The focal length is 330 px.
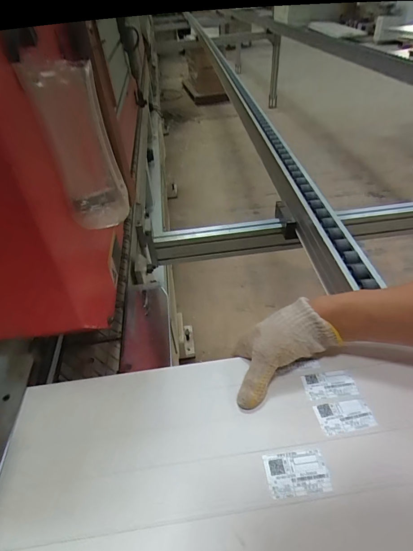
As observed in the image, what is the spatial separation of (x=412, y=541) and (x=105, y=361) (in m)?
0.376

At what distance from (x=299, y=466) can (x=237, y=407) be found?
8.4cm

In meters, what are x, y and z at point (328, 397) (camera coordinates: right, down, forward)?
(0.139, 0.138, 0.380)

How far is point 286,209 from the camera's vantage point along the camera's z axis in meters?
0.880

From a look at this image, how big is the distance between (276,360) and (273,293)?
161.1 cm

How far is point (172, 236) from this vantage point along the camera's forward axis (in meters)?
0.879

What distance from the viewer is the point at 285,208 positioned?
34.74 inches

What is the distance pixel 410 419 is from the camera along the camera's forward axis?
35.5cm

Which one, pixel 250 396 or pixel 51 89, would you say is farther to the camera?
pixel 250 396

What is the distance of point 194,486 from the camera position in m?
0.320

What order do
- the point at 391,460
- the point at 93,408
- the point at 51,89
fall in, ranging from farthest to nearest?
1. the point at 93,408
2. the point at 391,460
3. the point at 51,89

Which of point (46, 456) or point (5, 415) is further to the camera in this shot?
point (5, 415)

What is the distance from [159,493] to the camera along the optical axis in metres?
0.317

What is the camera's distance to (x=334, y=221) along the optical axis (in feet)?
2.229

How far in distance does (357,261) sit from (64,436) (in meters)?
0.516

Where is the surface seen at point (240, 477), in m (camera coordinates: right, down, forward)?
(0.033, 0.196, 0.325)

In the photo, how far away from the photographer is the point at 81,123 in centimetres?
29.7

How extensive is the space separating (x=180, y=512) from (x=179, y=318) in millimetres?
1312

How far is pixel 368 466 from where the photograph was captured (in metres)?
0.327

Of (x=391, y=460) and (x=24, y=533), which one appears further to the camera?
(x=391, y=460)

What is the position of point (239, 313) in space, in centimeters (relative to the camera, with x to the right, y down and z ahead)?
(18.4, 21.7, 189.2)

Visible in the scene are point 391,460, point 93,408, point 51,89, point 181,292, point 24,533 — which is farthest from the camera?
point 181,292

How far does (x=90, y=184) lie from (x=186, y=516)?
0.326 metres
